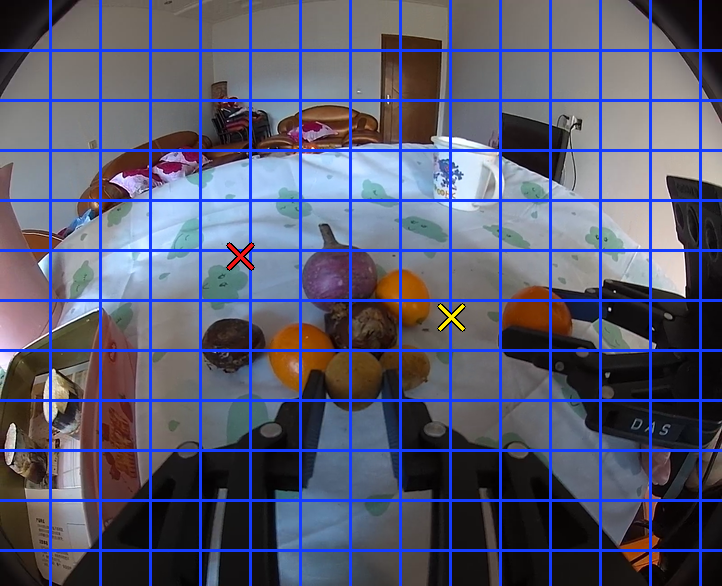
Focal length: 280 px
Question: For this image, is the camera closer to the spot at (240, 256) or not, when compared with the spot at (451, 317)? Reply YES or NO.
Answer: NO

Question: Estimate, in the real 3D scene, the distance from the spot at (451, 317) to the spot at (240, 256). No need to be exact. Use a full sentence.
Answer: From the spot at (451, 317) to the spot at (240, 256) it is 20 cm.

